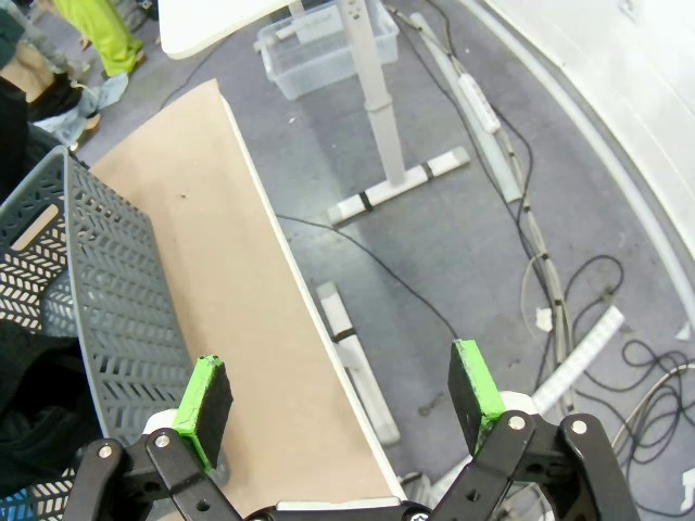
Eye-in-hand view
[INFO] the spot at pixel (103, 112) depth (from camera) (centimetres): 183.3
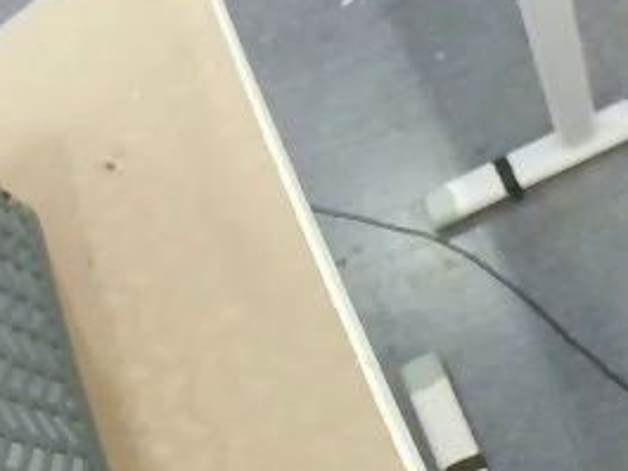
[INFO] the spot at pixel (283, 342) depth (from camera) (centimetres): 32.3
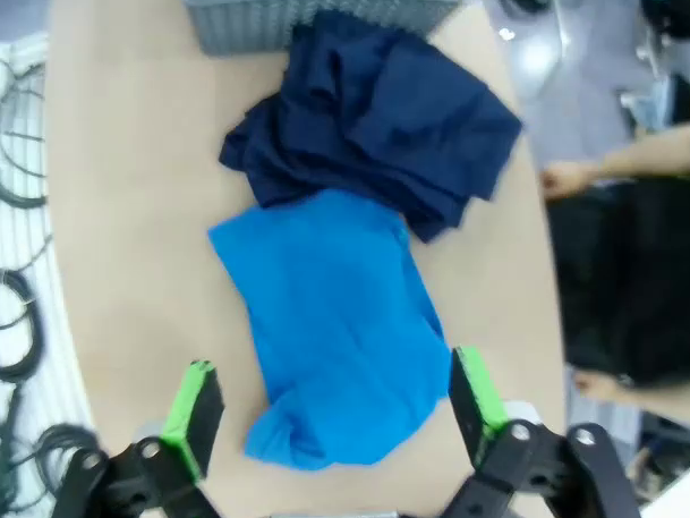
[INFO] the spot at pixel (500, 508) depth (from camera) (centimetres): 6.9
